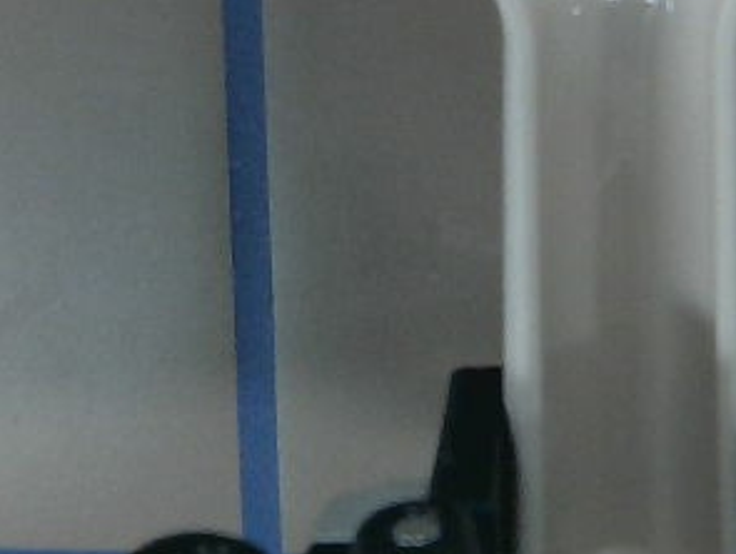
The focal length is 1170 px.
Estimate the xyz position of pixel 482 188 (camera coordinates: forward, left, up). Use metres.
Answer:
(0.292, -0.029, 0.022)

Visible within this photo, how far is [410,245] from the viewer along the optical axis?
0.299 meters

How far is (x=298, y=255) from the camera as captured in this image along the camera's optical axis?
30.7cm

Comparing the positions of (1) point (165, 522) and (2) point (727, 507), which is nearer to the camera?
(2) point (727, 507)

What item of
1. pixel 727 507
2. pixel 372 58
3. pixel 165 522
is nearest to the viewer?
pixel 727 507

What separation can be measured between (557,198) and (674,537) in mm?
45

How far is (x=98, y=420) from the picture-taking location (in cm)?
32.6

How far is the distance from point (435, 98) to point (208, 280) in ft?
0.251

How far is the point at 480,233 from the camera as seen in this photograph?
294mm

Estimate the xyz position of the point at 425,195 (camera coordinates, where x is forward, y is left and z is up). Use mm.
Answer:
(296, -15, 21)

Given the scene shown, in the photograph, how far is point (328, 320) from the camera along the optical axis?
12.07 inches

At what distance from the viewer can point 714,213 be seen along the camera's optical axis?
143 millimetres

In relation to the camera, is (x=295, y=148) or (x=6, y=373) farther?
(x=6, y=373)

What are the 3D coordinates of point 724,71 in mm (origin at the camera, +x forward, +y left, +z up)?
(143, -45, 26)

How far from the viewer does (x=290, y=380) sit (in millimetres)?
311

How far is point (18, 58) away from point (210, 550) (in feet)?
0.773

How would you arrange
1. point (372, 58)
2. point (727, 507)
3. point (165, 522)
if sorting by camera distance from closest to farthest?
1. point (727, 507)
2. point (372, 58)
3. point (165, 522)

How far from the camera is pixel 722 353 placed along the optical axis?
14.0 cm

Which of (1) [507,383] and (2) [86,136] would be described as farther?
(2) [86,136]

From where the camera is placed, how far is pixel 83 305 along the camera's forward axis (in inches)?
12.73

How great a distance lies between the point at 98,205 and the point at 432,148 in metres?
0.091

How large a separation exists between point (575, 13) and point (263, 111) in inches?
6.51

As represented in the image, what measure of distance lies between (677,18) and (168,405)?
20.7 centimetres
